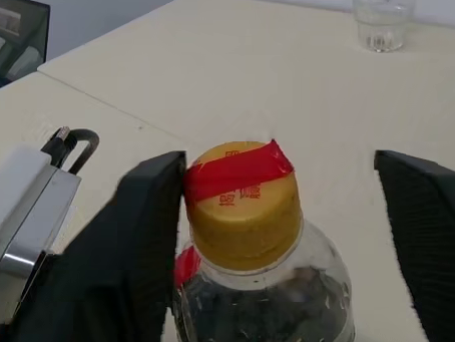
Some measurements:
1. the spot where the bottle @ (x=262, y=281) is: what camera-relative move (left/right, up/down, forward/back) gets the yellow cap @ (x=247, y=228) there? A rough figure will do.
4 mm to the right; 18 mm down; 15 mm forward
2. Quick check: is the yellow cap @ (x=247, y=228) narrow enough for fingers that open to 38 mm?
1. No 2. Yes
2
